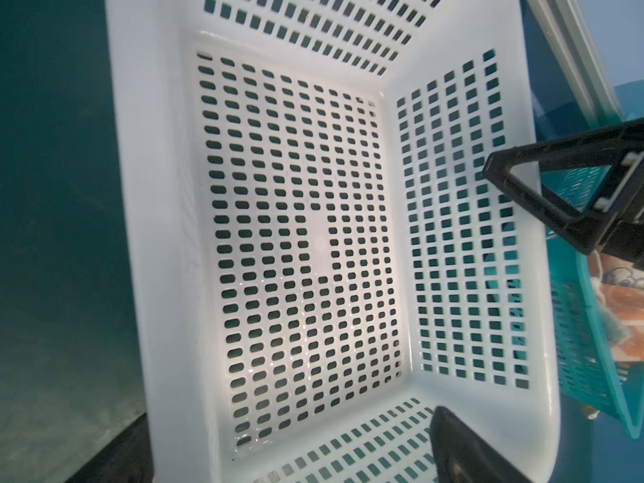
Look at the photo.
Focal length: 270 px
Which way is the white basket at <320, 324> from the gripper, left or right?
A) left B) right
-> B
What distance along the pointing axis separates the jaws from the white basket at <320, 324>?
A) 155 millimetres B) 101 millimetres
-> B
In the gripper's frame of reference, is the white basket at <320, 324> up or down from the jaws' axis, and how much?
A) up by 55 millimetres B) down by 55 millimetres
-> B
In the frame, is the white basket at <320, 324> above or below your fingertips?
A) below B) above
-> B
